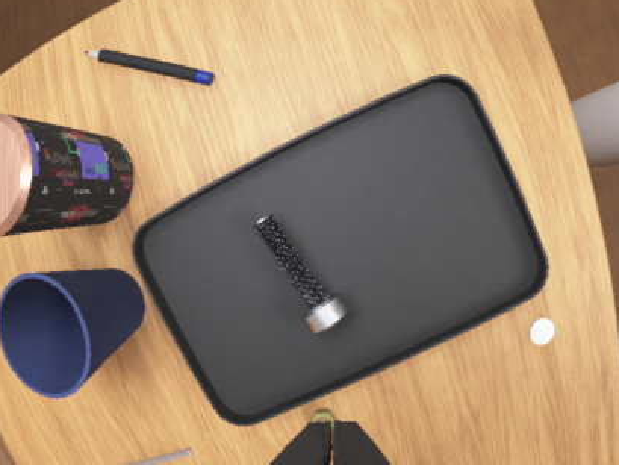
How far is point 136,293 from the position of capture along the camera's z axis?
0.305m

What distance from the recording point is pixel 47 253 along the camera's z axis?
1.058ft

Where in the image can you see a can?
(38, 177)

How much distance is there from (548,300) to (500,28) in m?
0.200

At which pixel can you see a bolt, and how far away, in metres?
[303, 280], 0.276 metres

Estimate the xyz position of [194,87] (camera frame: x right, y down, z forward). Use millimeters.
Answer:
(-83, -104, 301)

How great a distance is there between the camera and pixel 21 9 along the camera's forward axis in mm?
969

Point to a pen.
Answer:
(155, 65)

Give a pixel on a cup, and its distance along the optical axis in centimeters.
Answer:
(55, 327), 27.7 centimeters

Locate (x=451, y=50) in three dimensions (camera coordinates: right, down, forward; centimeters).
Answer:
(9.5, -12.8, 28.0)

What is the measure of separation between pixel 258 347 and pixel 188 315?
5.6 cm

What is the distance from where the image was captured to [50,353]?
26.1cm

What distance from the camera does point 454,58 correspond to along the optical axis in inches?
11.04

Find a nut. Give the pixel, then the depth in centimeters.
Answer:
[324,412], 29.7 centimeters

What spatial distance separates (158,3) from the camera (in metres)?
0.300

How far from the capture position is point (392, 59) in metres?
0.285

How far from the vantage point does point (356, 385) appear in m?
0.302

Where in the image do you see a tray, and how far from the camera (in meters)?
(365, 229), 0.291 meters
